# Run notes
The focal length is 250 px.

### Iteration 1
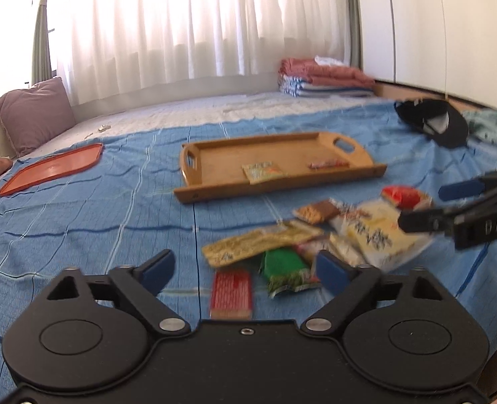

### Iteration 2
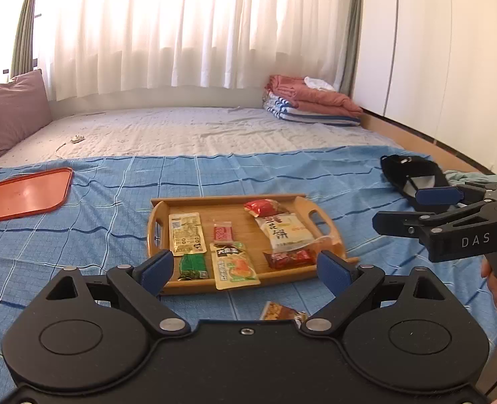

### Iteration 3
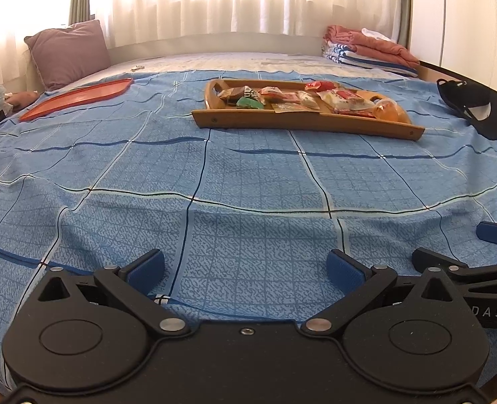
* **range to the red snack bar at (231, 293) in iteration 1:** 21.3 cm
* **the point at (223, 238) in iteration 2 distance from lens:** 45.9 cm
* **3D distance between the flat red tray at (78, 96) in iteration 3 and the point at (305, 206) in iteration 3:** 76.5 cm
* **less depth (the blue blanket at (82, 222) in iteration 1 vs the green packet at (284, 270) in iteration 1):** the green packet
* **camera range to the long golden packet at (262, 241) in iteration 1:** 26.5 cm
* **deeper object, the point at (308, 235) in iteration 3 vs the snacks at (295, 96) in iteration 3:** the snacks at (295, 96) in iteration 3
